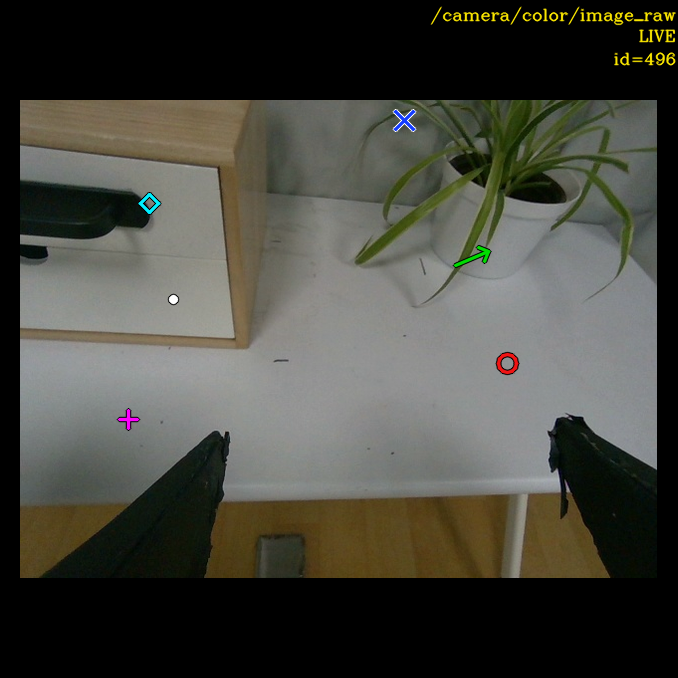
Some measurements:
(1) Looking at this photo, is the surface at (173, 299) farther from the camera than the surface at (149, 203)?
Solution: yes
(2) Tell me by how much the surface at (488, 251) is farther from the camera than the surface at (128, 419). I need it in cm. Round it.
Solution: 18cm
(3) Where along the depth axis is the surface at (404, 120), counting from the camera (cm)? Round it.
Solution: 57cm
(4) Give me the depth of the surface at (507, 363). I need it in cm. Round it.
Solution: 48cm
